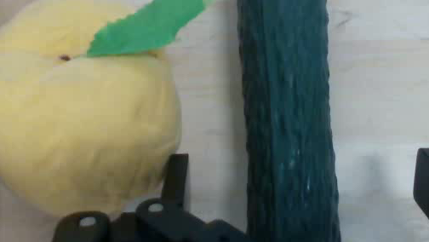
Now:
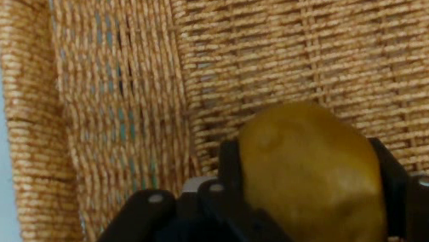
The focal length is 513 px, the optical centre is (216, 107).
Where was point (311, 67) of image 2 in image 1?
out of view
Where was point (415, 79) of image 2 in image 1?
out of view
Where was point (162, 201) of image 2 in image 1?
on the gripper
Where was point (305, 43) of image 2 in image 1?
out of view
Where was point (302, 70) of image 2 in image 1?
out of view
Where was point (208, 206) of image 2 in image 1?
on the gripper
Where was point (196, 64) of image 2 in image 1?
out of view
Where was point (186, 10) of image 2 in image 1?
out of view
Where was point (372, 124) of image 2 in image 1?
out of view
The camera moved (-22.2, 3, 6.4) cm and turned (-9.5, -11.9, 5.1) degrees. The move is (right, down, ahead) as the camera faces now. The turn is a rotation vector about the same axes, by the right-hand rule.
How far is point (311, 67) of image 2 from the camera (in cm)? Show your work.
Same point in image 1: out of view, so can't triangulate
Estimated depth ≈ 22.0 cm
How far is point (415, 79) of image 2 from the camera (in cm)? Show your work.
Same point in image 1: out of view, so can't triangulate
Estimated depth ≈ 20.6 cm
